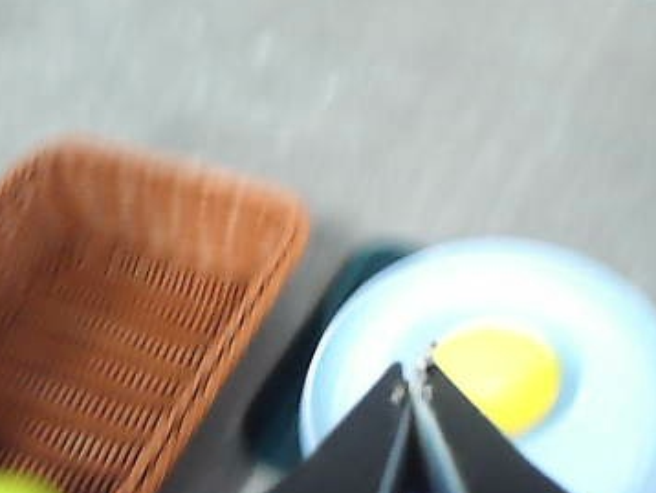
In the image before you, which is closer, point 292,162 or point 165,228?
point 165,228

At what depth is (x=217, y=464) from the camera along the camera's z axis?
440 millimetres

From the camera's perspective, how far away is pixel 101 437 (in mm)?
449

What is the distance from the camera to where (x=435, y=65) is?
2.137 ft

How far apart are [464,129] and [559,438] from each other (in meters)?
0.259

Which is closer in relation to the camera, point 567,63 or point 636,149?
point 636,149

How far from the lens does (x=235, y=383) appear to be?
472 mm

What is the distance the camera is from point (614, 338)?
44.1cm

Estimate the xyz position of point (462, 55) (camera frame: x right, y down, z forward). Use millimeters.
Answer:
(108, -154, 656)

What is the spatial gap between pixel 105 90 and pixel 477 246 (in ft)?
1.145

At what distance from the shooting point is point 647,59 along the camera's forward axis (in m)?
0.626

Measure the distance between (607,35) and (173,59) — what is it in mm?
357

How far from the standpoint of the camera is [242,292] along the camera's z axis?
501 millimetres

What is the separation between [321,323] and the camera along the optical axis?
489 millimetres

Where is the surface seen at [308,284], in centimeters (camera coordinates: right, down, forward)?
(-1.2, 2.4, 51.4)

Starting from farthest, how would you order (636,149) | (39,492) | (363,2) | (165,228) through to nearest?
(363,2) > (636,149) > (165,228) > (39,492)

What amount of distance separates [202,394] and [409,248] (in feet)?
0.583

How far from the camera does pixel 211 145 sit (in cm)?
61.6

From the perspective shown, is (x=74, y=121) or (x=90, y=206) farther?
(x=74, y=121)

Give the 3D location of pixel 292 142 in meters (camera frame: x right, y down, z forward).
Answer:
(-0.026, -0.077, 0.609)

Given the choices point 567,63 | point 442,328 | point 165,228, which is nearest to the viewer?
point 442,328

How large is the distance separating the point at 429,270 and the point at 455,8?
12.54 inches

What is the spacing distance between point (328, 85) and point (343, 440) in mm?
569
